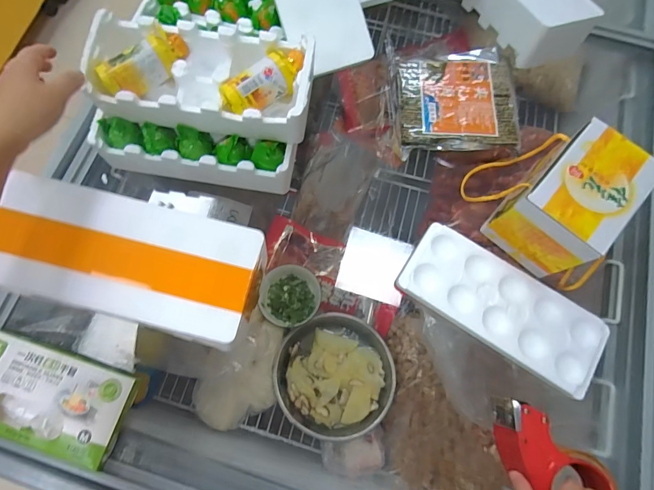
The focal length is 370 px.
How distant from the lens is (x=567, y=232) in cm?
47.8

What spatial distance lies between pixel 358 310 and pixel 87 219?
51.7cm

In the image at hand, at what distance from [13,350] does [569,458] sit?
0.705 meters

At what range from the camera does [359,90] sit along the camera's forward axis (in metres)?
0.871

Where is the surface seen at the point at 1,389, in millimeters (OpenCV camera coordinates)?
(-416, 185, 448)

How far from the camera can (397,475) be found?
0.642m

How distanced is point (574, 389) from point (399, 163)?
1.800 ft

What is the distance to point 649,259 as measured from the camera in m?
0.611

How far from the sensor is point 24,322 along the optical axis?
514 millimetres

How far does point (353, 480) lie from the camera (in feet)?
2.018

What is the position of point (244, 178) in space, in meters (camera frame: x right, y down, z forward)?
(-0.121, -0.096, 0.534)

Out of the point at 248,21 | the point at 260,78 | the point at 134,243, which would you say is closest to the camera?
the point at 134,243

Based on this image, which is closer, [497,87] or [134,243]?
[134,243]

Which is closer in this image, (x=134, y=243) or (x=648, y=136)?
(x=134, y=243)

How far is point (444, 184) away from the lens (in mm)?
790

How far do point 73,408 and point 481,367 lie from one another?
55.5 centimetres

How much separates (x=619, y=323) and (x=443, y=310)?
30.2 centimetres

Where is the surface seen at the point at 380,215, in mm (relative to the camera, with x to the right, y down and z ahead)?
(119, -67, 854)

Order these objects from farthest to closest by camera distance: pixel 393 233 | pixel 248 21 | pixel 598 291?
pixel 393 233
pixel 598 291
pixel 248 21

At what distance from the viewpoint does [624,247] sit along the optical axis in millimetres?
653

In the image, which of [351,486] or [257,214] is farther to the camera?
[257,214]

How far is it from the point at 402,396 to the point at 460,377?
5.82 inches

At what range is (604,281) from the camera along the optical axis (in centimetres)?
65.8
